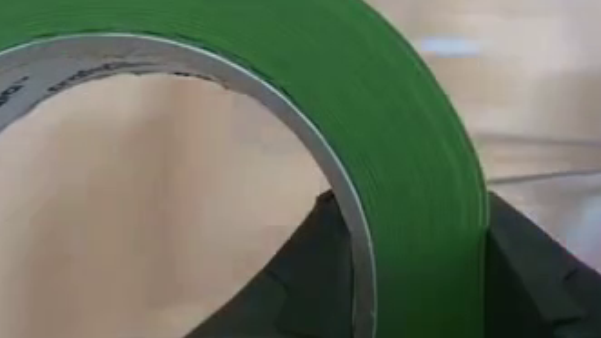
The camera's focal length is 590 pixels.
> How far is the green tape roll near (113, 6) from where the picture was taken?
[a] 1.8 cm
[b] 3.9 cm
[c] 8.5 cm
[c] 8.5 cm
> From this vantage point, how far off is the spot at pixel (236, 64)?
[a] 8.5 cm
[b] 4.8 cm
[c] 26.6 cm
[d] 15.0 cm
[a] 8.5 cm
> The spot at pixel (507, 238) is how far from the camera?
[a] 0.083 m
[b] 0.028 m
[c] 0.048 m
[a] 0.083 m
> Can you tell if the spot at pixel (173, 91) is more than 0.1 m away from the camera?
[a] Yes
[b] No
[a] Yes
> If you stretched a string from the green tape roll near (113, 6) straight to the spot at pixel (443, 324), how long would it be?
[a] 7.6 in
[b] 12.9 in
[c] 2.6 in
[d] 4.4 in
[c] 2.6 in
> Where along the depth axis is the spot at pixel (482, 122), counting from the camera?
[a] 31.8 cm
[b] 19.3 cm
[a] 31.8 cm
